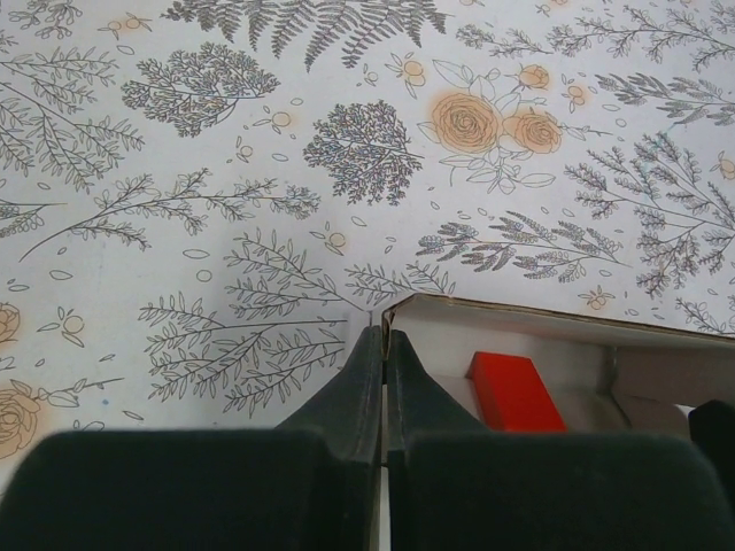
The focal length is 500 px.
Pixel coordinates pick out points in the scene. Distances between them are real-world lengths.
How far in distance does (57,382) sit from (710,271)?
31.6 cm

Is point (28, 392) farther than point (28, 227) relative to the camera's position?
No

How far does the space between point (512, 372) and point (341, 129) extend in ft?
0.490

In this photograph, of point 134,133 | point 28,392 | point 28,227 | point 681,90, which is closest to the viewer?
point 28,392

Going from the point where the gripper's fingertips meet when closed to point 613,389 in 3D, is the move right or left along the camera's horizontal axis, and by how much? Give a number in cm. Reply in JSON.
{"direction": "right", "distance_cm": 9.9}

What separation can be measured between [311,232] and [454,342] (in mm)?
85

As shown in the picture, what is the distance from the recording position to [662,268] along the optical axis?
0.824 ft

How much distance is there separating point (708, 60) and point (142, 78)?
342mm

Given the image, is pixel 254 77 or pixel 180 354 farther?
pixel 254 77

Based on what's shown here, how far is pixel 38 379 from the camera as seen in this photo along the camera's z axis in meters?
0.203

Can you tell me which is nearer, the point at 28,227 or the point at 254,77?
the point at 28,227

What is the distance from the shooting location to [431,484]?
0.116ft

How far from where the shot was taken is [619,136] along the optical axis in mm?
278

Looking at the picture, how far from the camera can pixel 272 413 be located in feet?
0.681

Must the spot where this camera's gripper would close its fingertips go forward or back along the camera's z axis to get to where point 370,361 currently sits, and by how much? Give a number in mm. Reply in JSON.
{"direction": "back", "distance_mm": 31}

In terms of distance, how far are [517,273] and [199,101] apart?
0.598 ft

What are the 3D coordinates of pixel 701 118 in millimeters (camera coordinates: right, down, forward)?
(205, -96, 290)

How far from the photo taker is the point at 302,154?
0.251m

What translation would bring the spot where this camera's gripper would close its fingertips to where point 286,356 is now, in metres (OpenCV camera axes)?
(-0.042, 0.015, 0.067)

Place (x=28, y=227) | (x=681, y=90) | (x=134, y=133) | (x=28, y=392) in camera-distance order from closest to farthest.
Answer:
(x=28, y=392) < (x=28, y=227) < (x=134, y=133) < (x=681, y=90)

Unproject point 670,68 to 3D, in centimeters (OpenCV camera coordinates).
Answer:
(19.2, -13.2, 30.1)

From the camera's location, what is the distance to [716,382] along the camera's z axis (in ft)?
0.543

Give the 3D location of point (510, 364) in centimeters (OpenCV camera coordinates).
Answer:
(6.0, 3.7, 20.2)

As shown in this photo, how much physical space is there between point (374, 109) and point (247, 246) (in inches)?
4.00

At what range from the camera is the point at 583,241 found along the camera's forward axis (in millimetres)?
252

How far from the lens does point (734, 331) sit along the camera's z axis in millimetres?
243

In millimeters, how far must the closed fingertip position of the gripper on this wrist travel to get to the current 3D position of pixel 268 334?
86
